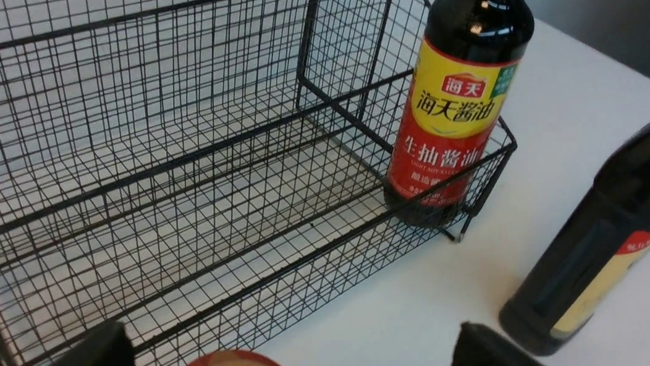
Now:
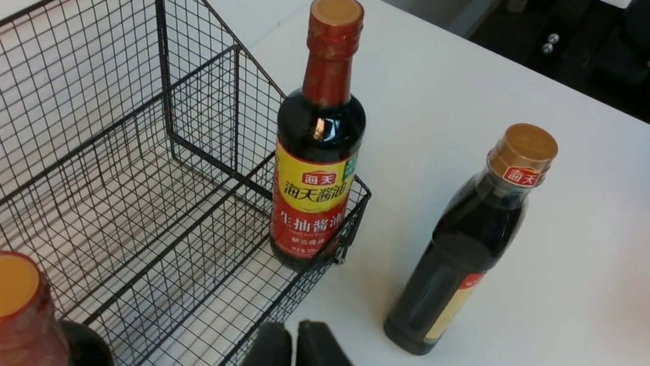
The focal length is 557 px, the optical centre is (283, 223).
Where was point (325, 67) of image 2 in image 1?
out of view
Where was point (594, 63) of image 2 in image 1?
out of view
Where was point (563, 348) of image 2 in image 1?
out of view
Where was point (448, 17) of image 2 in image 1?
hidden
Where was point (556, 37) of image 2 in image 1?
out of view
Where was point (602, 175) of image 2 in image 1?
out of view
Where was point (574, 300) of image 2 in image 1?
out of view
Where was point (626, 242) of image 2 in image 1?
out of view
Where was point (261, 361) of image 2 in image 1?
on the gripper
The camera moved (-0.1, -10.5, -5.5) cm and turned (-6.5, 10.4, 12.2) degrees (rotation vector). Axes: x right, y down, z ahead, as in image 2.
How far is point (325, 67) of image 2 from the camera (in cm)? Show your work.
Match in image 1: out of view, so can't triangulate
Depth by eye: about 33.9 cm
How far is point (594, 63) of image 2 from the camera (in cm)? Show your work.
Match in image 1: out of view, so can't triangulate
Depth by eye: about 94.4 cm
